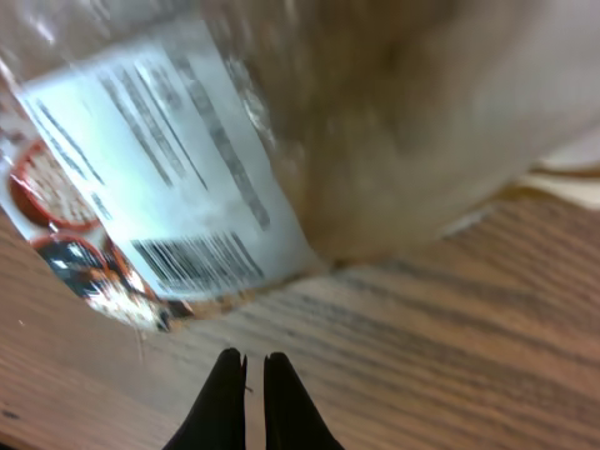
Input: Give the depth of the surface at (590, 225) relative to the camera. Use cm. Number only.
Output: 10.1
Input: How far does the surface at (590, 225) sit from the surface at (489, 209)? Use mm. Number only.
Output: 23
